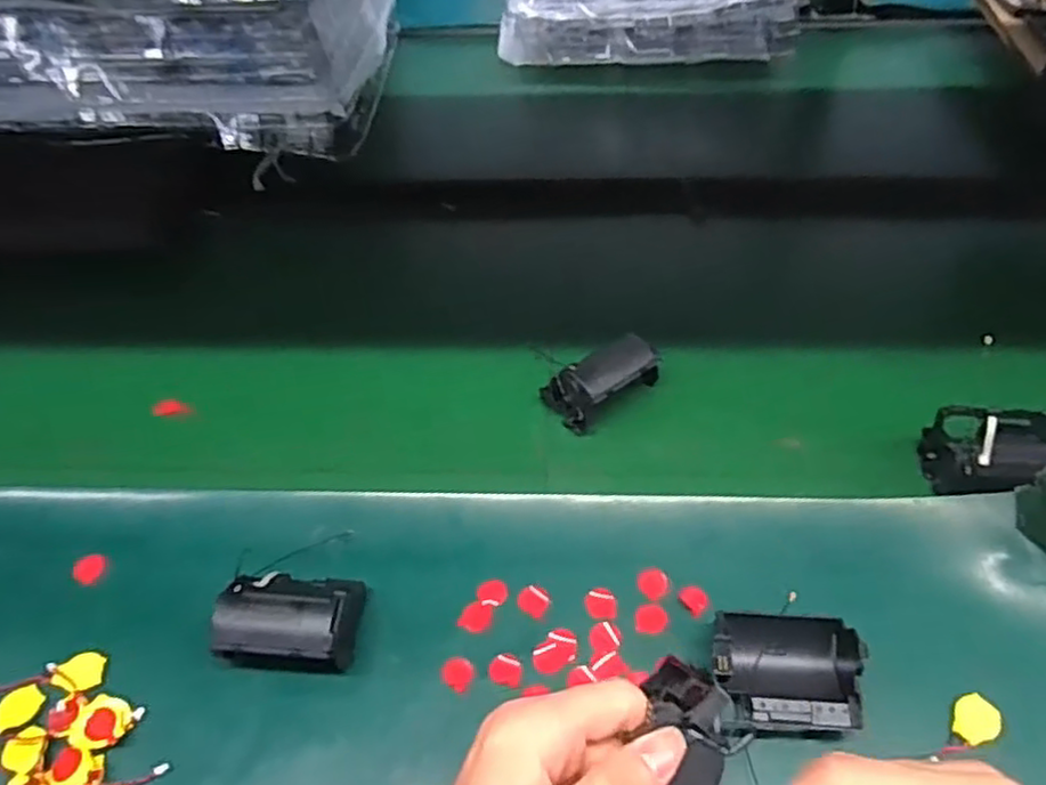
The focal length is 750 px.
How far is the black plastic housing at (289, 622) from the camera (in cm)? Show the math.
Edges: (212, 613), (358, 629)
True size ≈ 7.7 cm
Apparent size = √((358 - 212)² + (629 - 613)²) = 147 px
Depth = focal length · true size / apparent size = 750 · 7.7 / 147 = 39.3 cm
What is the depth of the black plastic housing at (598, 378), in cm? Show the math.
Edges: (555, 412), (651, 345)
True size ≈ 7.9 cm
Apparent size = √((651 - 555)² + (412 - 345)²) = 117 px
Depth = focal length · true size / apparent size = 750 · 7.9 / 117 = 50.6 cm
